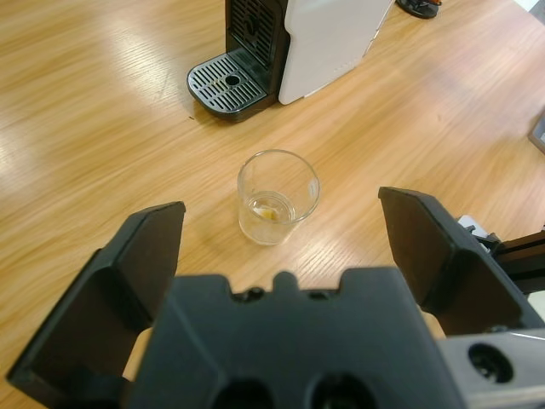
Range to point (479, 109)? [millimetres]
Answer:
437 millimeters
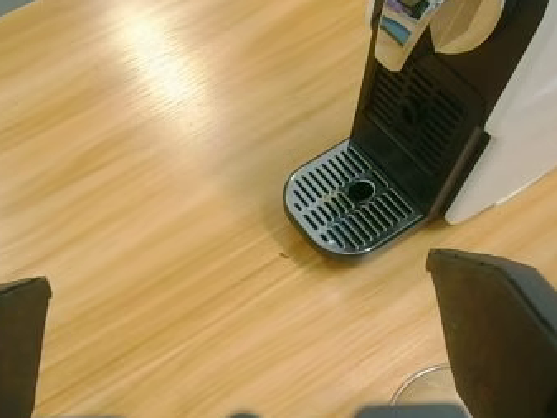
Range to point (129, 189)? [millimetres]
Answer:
394 millimeters
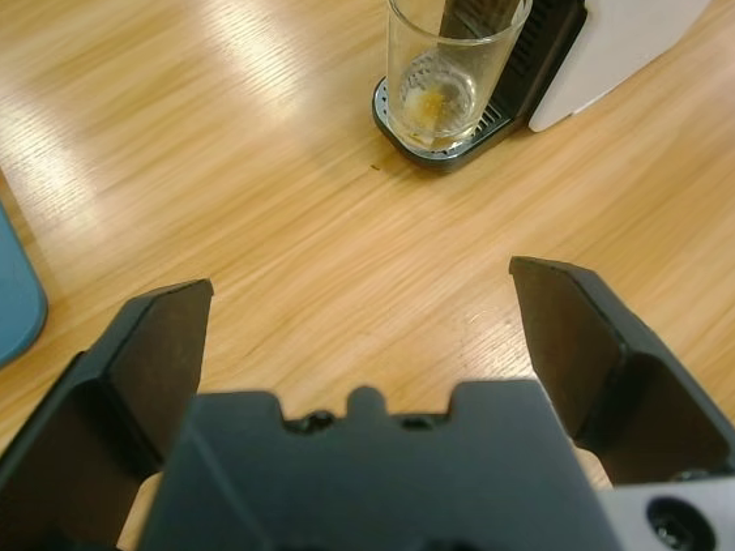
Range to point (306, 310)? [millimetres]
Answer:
259 millimeters
